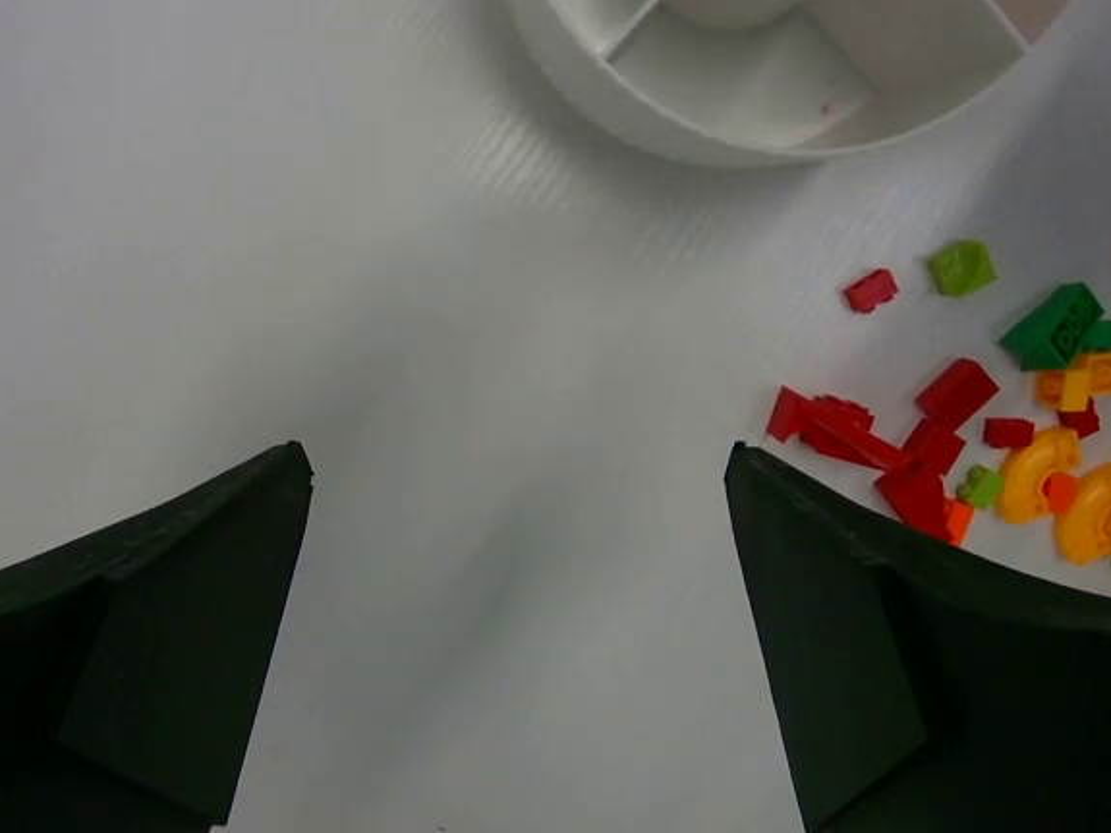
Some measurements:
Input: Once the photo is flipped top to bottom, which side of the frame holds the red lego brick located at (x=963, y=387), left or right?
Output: right
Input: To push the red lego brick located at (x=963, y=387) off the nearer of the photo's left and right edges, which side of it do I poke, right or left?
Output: left
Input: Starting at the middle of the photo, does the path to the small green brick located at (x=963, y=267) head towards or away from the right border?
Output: towards
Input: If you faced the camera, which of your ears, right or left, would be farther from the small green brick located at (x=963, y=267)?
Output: right
